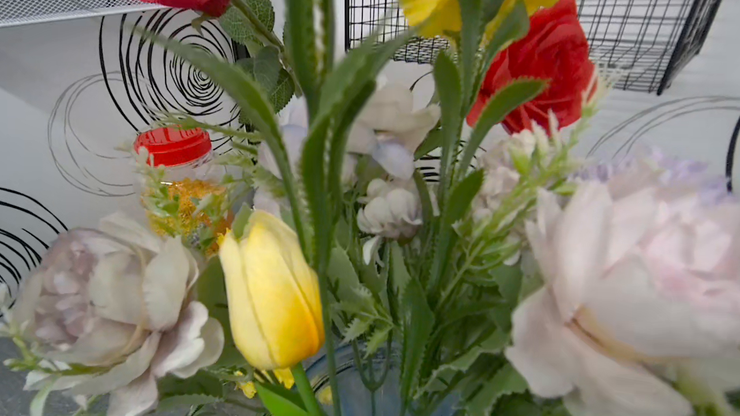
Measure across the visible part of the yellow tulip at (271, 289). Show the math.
Physical span ≈ 2.6 cm
Edges: (227, 296), (318, 282)
Span in pixels = √((318 − 227)² + (296 − 282)²) = 92 px
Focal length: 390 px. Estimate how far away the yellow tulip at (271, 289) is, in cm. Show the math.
Distance = focal length × physical span ÷ span in pixels = 390 × 2.6 ÷ 92 = 11.0 cm
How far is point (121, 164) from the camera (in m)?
0.69
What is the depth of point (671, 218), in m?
0.09
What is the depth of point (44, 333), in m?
0.11
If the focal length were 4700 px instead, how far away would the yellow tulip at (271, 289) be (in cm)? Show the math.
Distance = focal length × physical span ÷ span in pixels = 4700 × 2.6 ÷ 92 = 132.8 cm
